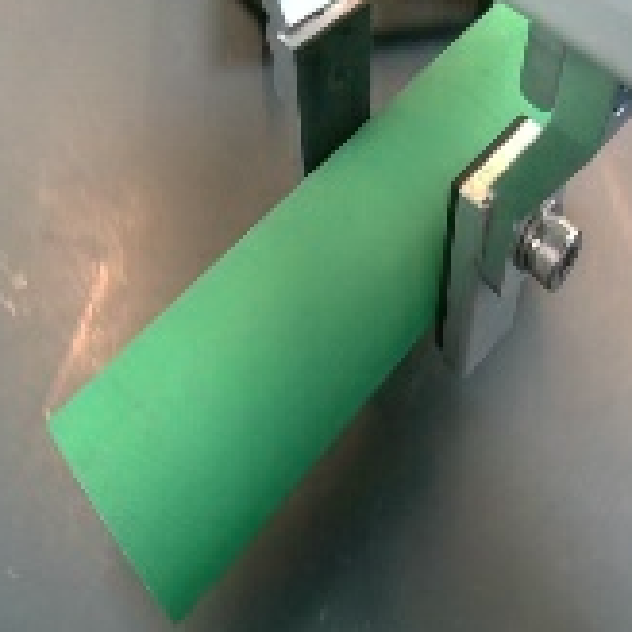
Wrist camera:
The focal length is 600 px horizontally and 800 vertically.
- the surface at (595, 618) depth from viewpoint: 13 centimetres
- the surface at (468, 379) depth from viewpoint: 16 centimetres
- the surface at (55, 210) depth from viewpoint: 21 centimetres
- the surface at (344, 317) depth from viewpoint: 12 centimetres
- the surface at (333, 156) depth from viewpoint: 15 centimetres
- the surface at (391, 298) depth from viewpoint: 13 centimetres
